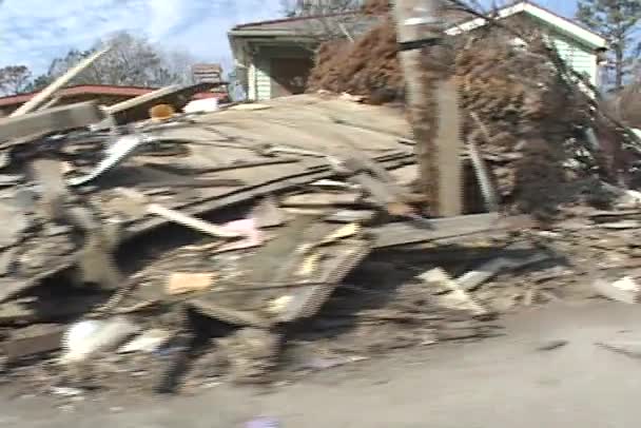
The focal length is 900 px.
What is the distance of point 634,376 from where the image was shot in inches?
215

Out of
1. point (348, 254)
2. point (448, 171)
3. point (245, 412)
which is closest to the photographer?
point (245, 412)

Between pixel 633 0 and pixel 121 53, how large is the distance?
29785 mm

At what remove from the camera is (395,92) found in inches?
428

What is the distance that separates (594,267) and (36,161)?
4849 millimetres

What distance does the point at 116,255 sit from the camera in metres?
6.57

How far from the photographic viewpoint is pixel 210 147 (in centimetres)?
836

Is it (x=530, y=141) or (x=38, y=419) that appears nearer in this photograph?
(x=38, y=419)

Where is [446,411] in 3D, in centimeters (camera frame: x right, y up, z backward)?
(70, -110, -500)

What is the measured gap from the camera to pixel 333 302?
6621 millimetres

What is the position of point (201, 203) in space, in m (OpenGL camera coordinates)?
(-0.93, 0.08, -7.05)

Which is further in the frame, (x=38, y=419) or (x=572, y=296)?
(x=572, y=296)

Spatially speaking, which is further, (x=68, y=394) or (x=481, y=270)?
(x=481, y=270)

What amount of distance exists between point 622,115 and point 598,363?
9.17 metres

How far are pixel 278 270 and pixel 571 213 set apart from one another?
152 inches

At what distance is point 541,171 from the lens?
9328 mm

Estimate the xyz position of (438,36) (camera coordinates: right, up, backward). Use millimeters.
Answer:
(1019, 1540, -7766)

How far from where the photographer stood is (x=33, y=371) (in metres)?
5.74

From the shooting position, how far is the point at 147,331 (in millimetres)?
5961

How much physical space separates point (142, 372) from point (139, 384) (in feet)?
0.45

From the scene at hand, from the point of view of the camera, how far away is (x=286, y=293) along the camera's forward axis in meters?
6.14

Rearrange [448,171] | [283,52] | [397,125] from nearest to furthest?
[448,171], [397,125], [283,52]

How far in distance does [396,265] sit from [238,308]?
1690 mm
